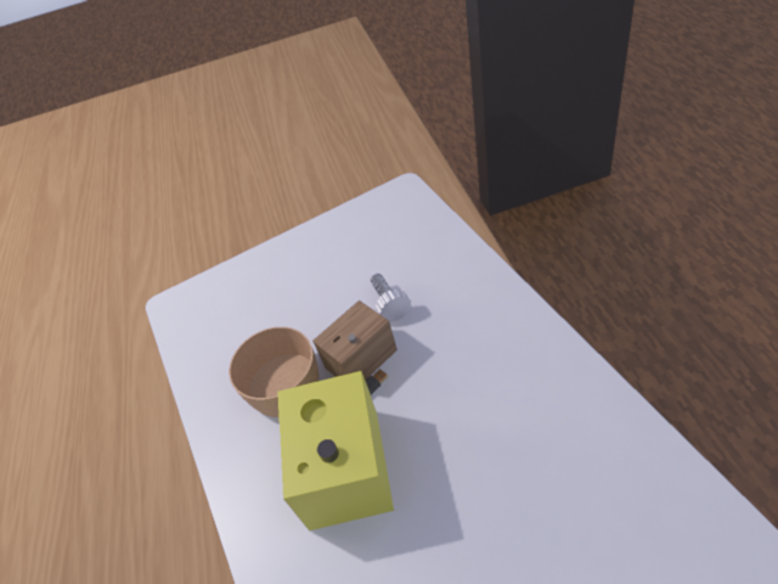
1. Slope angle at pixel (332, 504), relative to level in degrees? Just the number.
90
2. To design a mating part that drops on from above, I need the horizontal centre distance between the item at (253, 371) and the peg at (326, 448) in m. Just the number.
0.14
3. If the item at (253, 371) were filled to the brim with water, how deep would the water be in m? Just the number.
0.04
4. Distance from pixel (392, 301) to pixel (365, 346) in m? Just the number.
0.07
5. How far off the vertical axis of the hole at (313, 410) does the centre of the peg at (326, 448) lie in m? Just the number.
0.05
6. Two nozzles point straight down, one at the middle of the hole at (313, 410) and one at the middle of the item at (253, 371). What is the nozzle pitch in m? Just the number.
0.10
